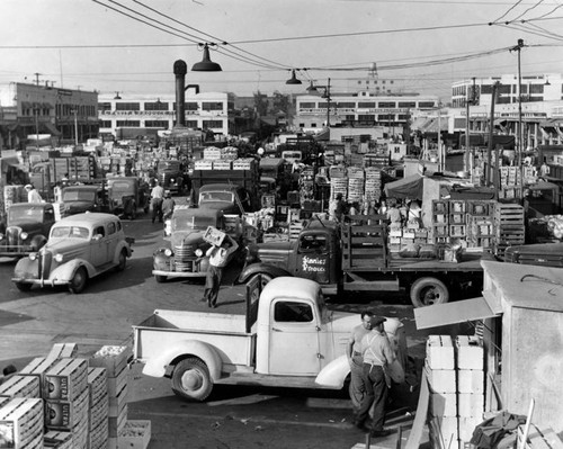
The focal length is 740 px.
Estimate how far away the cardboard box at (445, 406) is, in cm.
848.8
